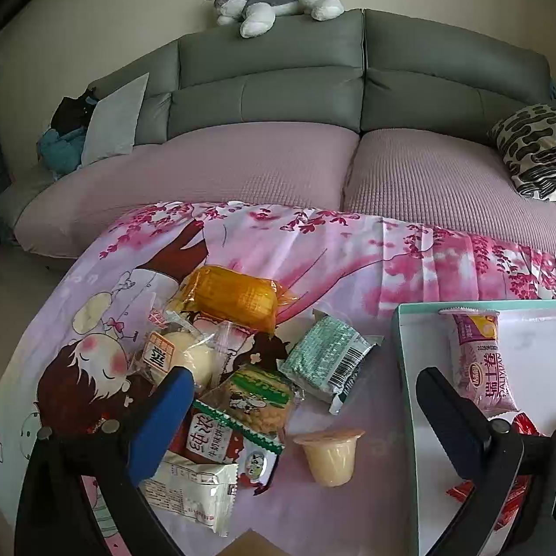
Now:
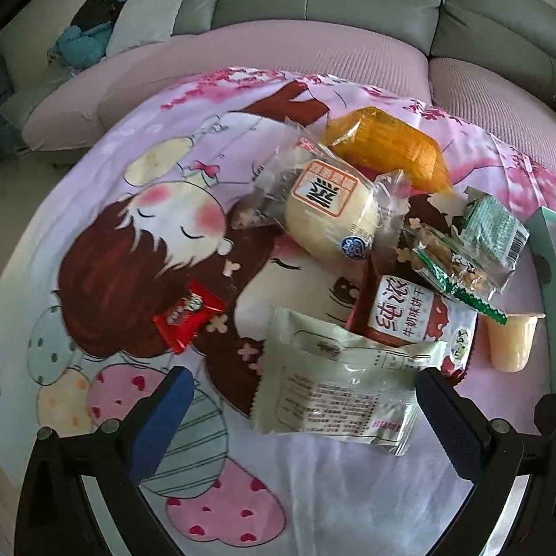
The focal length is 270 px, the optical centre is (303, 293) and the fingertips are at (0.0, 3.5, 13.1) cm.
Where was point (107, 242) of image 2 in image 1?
[63, 376]
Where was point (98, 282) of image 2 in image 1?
[58, 402]
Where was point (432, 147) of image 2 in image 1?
[264, 289]
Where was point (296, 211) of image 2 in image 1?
[148, 369]
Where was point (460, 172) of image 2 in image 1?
[319, 290]
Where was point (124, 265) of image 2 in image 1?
[72, 392]
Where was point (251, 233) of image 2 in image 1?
[140, 376]
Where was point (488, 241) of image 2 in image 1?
[307, 370]
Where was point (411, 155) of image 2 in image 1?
[242, 302]
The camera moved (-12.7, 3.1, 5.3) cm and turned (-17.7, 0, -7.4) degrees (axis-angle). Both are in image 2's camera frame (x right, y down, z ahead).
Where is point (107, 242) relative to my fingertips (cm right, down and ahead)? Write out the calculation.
Same point in image 1: (63, 376)
Lens distortion: too large to triangulate
Estimated depth ≈ 16.2 cm
Right of the camera ≈ -14.8 cm
Down from the camera ≈ -3.8 cm
Offset = (right, down, depth) − fingertips = (-14.8, -3.8, 16.2) − (0.0, 3.5, 13.1) = (-14.8, -7.3, 3.1) cm
Is that point where the fingertips would close? no
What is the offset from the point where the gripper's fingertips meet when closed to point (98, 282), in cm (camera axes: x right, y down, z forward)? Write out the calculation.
Same point in image 1: (58, 402)
Lens distortion: too large to triangulate
Estimated depth ≈ 15.0 cm
Right of the camera ≈ -14.4 cm
Down from the camera ≈ -0.8 cm
Offset = (right, down, depth) − fingertips = (-14.4, -0.8, 15.0) − (0.0, 3.5, 13.1) = (-14.4, -4.3, 1.9) cm
Is that point where the fingertips would close? no
